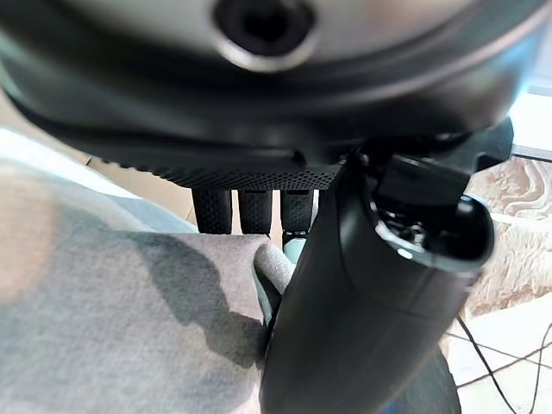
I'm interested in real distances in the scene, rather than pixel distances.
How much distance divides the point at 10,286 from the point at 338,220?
0.114 meters

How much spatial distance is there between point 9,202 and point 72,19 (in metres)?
0.096

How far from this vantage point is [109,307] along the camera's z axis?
0.320 ft

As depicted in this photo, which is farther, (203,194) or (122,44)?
(203,194)

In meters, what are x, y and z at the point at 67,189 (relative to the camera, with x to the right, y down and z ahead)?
(-0.092, -0.012, 0.109)

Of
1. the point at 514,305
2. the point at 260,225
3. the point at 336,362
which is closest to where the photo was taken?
the point at 336,362

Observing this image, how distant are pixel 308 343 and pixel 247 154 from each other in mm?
59

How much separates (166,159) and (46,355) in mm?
82

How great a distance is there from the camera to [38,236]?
99 mm

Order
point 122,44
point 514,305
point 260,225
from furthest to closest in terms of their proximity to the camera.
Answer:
point 514,305
point 260,225
point 122,44

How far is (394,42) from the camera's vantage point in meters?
0.046

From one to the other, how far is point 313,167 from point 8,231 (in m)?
0.114

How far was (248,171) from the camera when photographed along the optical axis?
7.3 cm

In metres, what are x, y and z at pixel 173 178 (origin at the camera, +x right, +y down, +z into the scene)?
(-0.035, -0.012, 0.080)

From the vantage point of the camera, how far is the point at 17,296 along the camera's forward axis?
0.292ft

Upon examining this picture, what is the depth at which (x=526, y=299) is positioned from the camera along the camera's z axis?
70.3 centimetres

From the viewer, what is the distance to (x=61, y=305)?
93 mm

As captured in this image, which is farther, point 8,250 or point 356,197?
point 8,250

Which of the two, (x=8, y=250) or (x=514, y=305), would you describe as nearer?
(x=8, y=250)

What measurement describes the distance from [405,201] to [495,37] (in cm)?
3.3

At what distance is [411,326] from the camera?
0.063 metres

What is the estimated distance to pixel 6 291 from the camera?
88 millimetres

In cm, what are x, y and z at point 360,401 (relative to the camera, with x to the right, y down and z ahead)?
(2.1, 5.4, 7.6)
